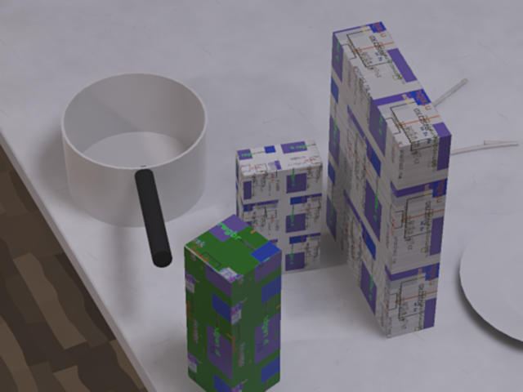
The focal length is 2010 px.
1. What's the distance to the box at pixel (233,309) from the camera position? Answer in centimetres. A rough figure will do.
201 centimetres
2. i need the depth for the point at (145,202)
Answer in centimetres. A rough figure will do.
221 centimetres
3. Length of the straight line joining the box at pixel (233,309) and the pot at pixel (136,138)? Answer in centimetres. A rough figure will do.
47 centimetres
4. Tell me how far into the scene the point at (249,304) sits, measured from the camera. Answer in centimetres. A rough figure will do.
203 centimetres
